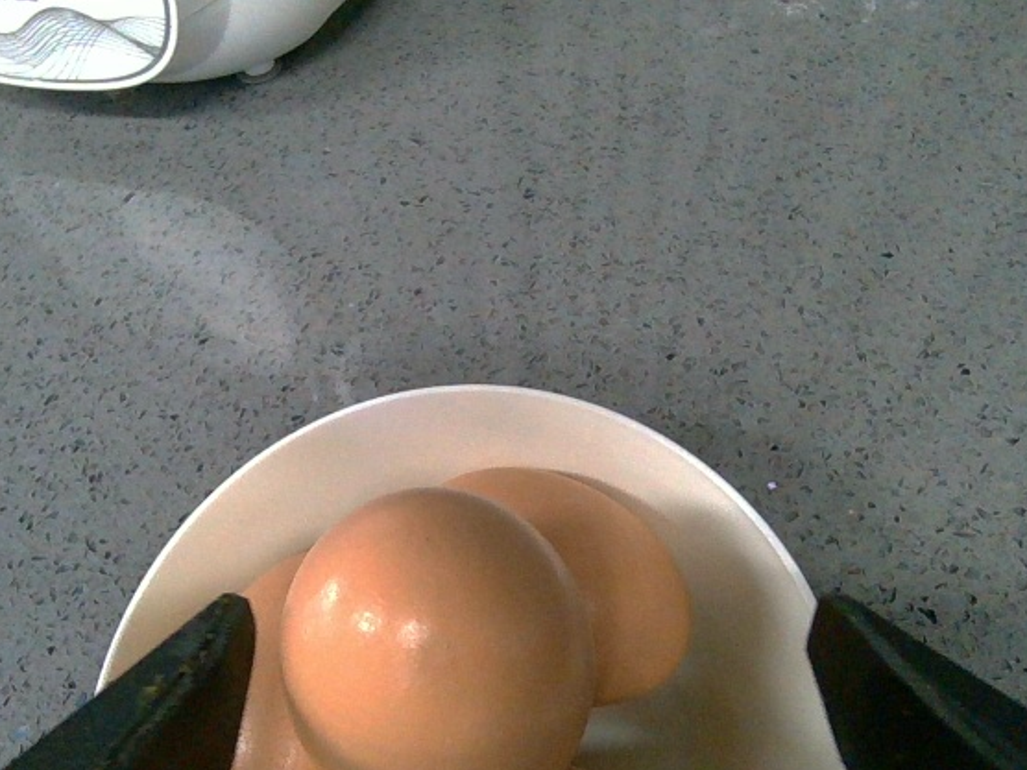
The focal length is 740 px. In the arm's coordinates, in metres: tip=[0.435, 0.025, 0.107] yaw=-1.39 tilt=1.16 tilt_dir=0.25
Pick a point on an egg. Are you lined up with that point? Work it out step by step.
Egg: at (440, 643)
Where the gripper would land if lowered straight down: (517, 615)
Gap right in the picture ≈ -0.009 m
Gap up in the picture ≈ -0.010 m
Picture right, in the arm's axes = (cos(yaw), sin(yaw)) = (cos(-1.39), sin(-1.39)) = (0.180, -0.984)
Picture up, in the arm's axes = (-sin(yaw), cos(yaw)) = (0.984, 0.180)
Move = gap right × picture right + gap up × picture up = -0.009 × (0.180, -0.984) + (-0.010) × (0.984, 0.180) = (-0.011, 0.007) m
New position = tip + move = (0.435, 0.025) + (-0.011, 0.007) = (0.424, 0.032) m
Distance to move = √((-0.011)² + 0.007²) = 0.013 m
Lined up (within 0.02 m)? 0.013 < 0.02, so yes
